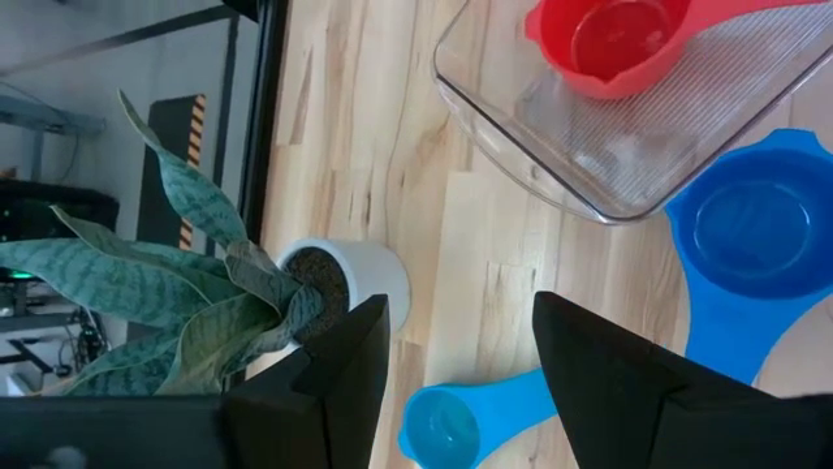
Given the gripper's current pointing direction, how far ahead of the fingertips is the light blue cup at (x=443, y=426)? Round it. 6 inches
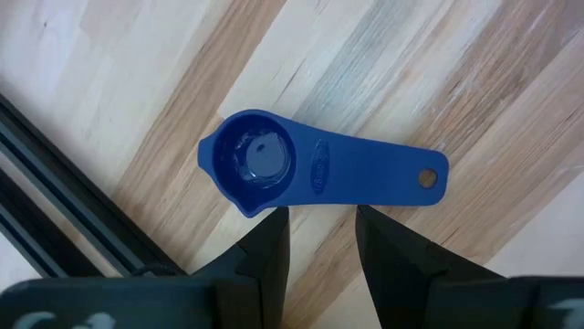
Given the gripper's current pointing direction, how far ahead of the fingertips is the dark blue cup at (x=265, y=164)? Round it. 3 inches
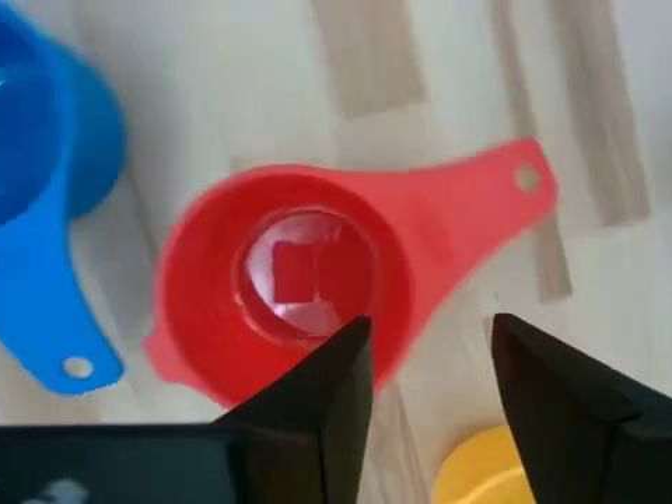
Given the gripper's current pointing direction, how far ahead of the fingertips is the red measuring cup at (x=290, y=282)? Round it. 3 inches
